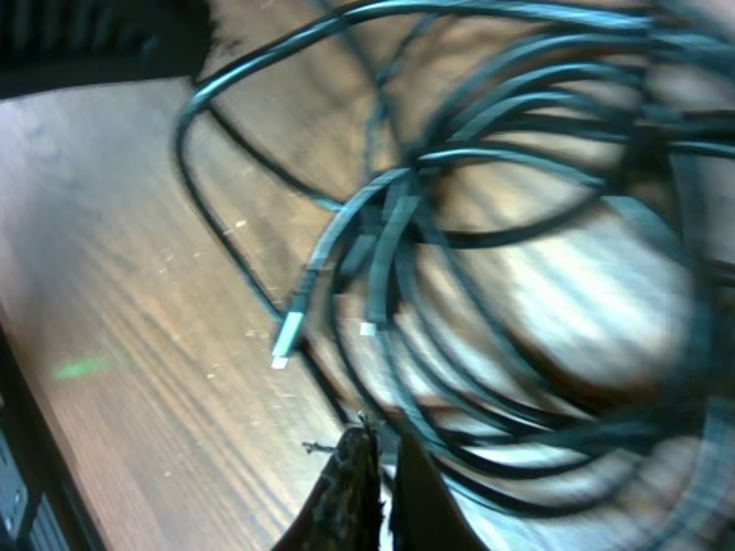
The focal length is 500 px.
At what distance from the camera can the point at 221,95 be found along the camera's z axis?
21.8 cm

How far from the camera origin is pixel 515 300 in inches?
5.60

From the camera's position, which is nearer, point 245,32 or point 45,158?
point 245,32

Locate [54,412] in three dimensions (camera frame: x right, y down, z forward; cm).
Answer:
(-23.8, 10.5, 38.9)

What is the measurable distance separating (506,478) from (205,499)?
0.18m

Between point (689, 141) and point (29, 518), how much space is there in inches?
18.54

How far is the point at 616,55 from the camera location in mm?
118

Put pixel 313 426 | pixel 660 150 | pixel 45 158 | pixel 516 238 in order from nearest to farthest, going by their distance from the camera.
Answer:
pixel 660 150 < pixel 516 238 < pixel 313 426 < pixel 45 158

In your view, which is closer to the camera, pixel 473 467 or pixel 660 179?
pixel 660 179

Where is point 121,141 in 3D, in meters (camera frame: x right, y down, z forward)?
(-0.135, -0.074, 0.279)

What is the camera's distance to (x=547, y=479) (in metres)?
0.14

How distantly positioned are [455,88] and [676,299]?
84mm

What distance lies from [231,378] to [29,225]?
25.0cm

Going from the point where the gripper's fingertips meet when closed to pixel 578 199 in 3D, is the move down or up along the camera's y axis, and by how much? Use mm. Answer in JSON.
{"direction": "up", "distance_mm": 54}

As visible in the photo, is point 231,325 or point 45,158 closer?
point 231,325

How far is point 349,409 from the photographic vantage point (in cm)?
18.9

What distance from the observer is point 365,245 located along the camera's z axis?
17.2cm

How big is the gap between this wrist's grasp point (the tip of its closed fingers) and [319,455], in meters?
0.12

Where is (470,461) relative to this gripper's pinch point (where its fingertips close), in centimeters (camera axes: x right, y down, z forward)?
(2.8, 2.4, 6.1)

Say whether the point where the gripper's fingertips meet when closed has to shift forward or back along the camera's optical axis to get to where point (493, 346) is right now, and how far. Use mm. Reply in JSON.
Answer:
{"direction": "forward", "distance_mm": 53}

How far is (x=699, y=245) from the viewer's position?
11.1 centimetres

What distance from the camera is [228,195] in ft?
0.73

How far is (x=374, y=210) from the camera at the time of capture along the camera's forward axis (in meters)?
0.17

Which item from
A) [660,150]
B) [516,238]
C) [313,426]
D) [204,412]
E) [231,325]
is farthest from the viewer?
[204,412]

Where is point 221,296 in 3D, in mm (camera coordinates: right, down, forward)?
(-67, 10, 235)

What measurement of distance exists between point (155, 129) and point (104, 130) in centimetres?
5.6

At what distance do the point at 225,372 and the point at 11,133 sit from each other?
291 millimetres
